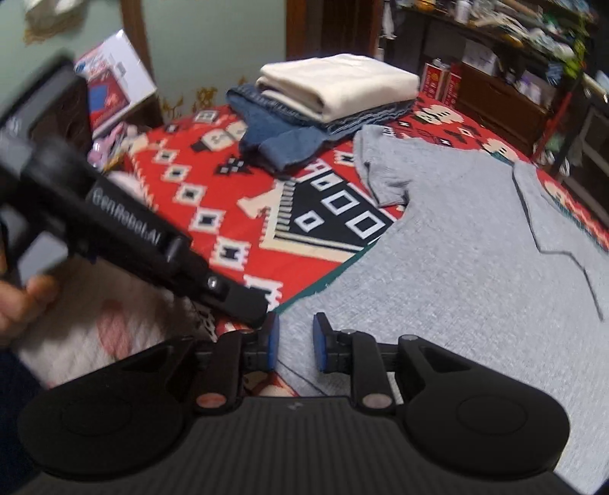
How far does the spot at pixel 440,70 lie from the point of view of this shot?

Depth: 1.235 meters.

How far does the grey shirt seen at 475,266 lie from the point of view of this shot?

Depth: 0.209 meters.

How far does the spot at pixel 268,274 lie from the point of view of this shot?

Depth: 0.209 meters.

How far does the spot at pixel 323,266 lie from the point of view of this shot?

Depth: 0.214 meters.

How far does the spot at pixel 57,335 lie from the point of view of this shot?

Depth: 0.147 meters.

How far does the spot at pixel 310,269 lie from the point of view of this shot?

Depth: 0.213 meters.

